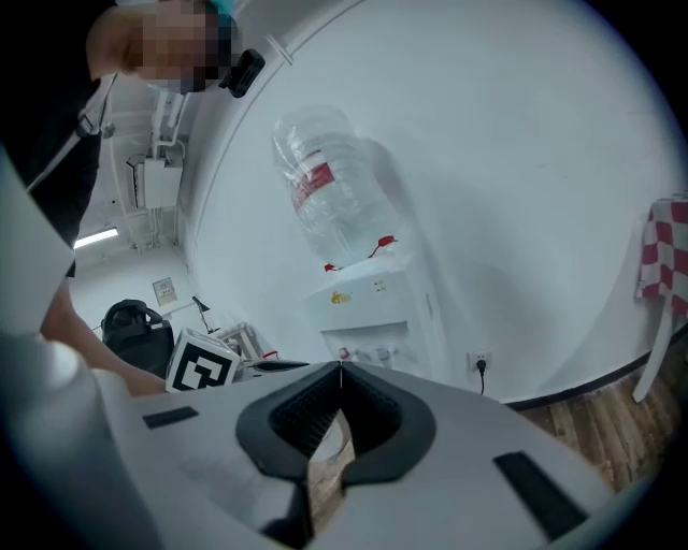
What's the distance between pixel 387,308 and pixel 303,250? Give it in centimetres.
Best guess: 54.1 centimeters.

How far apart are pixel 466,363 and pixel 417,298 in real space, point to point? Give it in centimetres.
Somewhere around 44.4 centimeters.

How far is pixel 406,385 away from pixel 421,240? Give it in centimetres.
My estimate is 46.5 centimeters.

